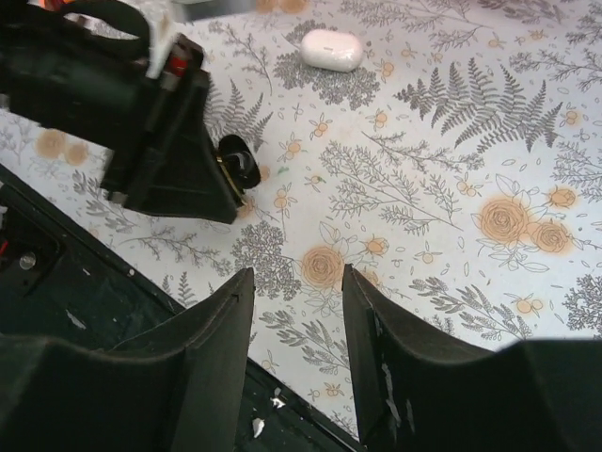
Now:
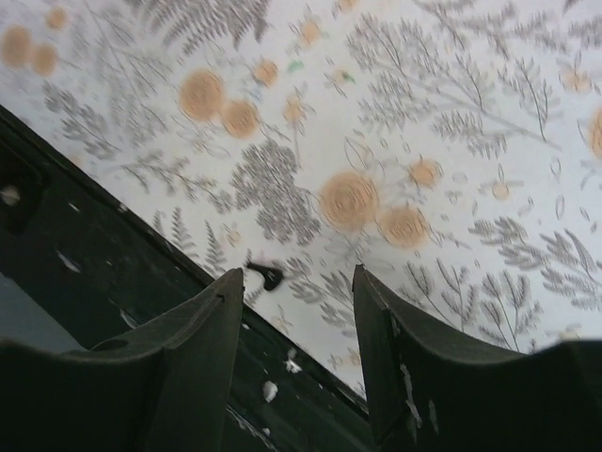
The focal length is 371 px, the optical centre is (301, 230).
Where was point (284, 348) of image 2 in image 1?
[271, 387]
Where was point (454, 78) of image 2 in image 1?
[393, 184]
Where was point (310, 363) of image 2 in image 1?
[293, 398]
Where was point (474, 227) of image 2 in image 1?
[412, 284]
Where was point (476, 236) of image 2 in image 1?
[414, 290]
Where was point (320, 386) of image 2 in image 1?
[301, 418]
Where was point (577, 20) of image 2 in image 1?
[463, 154]
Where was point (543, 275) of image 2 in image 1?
[461, 317]
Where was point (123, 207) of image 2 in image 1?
[132, 272]
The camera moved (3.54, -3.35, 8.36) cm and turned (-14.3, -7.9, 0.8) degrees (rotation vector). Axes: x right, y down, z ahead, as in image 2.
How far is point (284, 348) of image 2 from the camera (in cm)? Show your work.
Same point in image 1: (271, 387)
Lens distortion: small
Without the rotation = (271, 387) rotated by (14.3, 7.9, -0.8) degrees = (324, 286)
Shift in y = 286 - 348 = -62 px
Pixels from centre = 286 - 230 = 56 px
Depth = (focal length * move down - pixels from centre * move ahead) / shift = (371 * (-3.35) - 56 * 8.36) / (-62) = (-1242.85 - 468.16) / (-62) = -1711.01 / (-62) = 27.6 cm
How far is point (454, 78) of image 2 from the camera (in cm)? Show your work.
Same point in image 1: (393, 184)
Lens distortion: small
Without the rotation = (393, 184) rotated by (14.3, 7.9, -0.8) degrees = (457, 78)
Shift in x = 457 - 454 = 3 px, too small to triangulate
Depth ~ 24.0 cm
